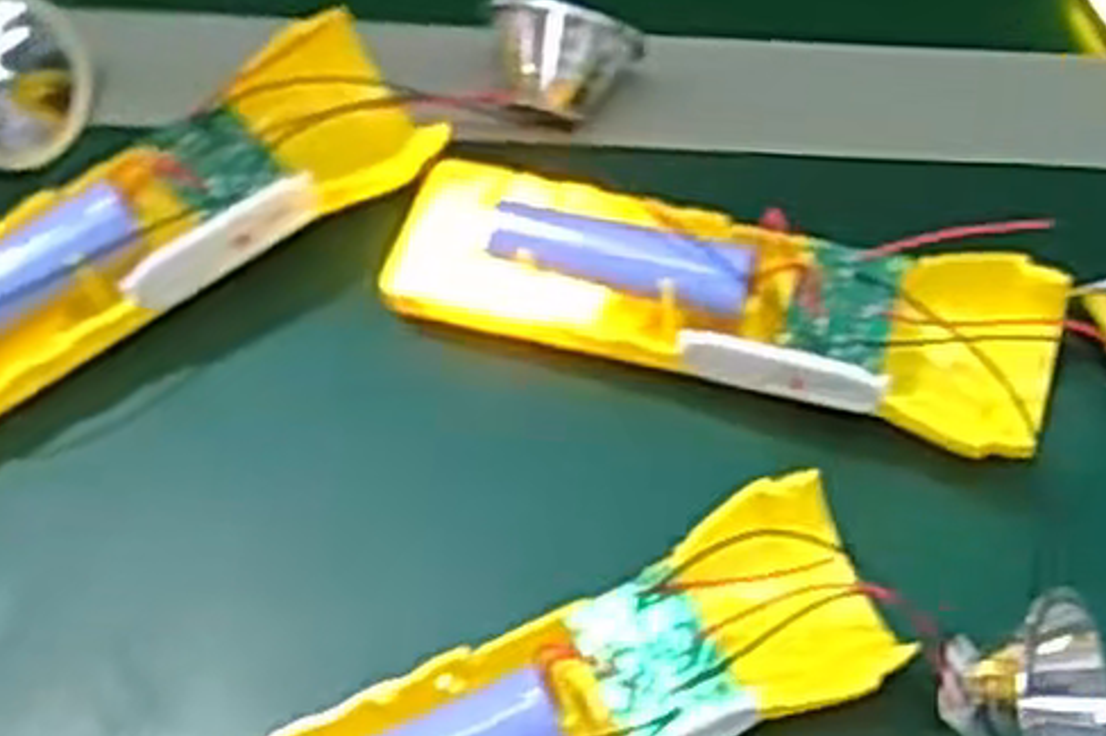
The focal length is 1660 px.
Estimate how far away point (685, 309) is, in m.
0.39
